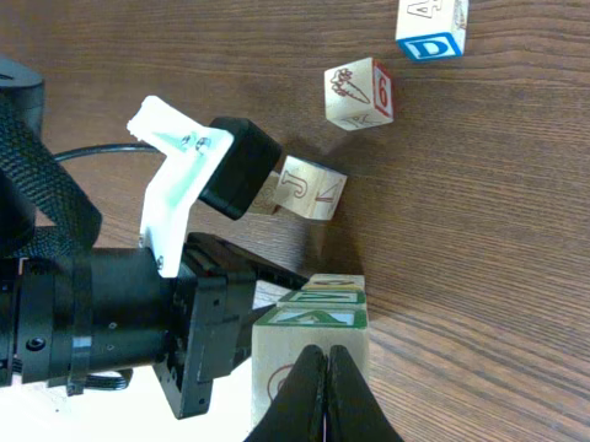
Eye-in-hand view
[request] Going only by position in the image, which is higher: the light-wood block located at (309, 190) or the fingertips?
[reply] the light-wood block located at (309, 190)
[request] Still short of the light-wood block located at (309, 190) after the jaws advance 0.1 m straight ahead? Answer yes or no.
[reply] yes
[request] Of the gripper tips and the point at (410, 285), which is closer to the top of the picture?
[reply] the point at (410, 285)
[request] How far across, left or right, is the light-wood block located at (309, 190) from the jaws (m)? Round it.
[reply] 0.01 m to the left
